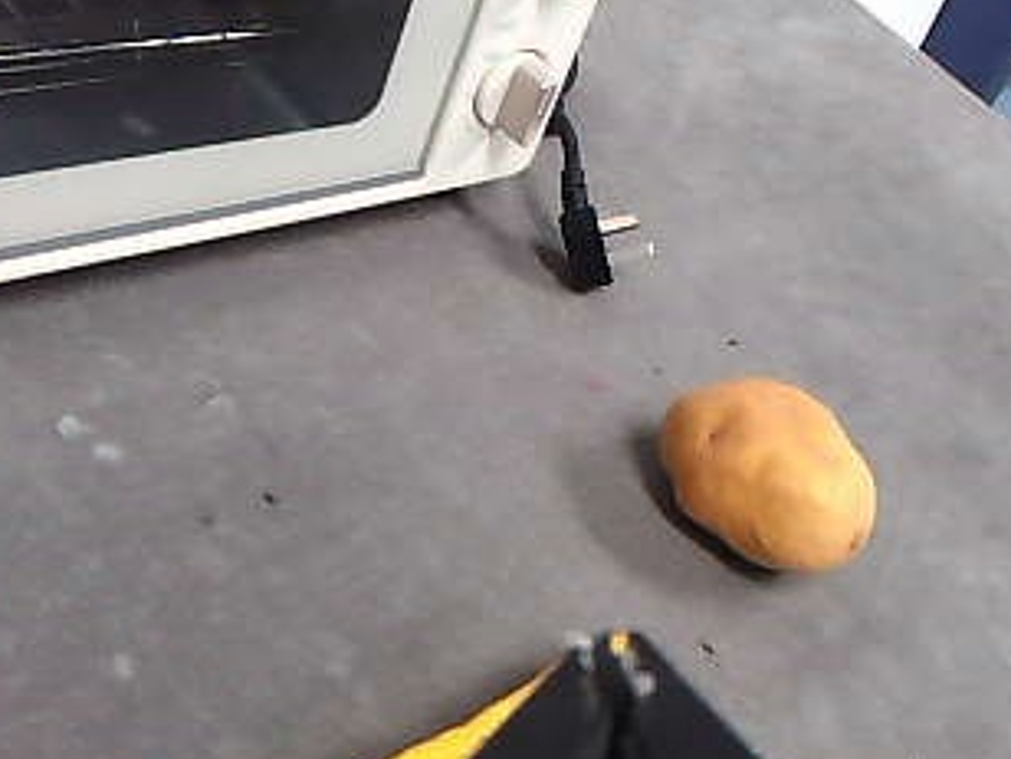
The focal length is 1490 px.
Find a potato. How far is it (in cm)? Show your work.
Position in the image: (766, 464)
Edges: (678, 403), (866, 541)
Apparent span = sqrt((866 - 678)^2 + (541 - 403)^2) = 233 px
Real span ≈ 8.8 cm
Distance from the camera = focal length * real span / apparent span = 1490 * 8.8 / 233 = 56.3 cm
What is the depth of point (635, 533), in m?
0.573
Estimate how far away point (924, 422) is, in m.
0.696
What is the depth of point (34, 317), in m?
0.540
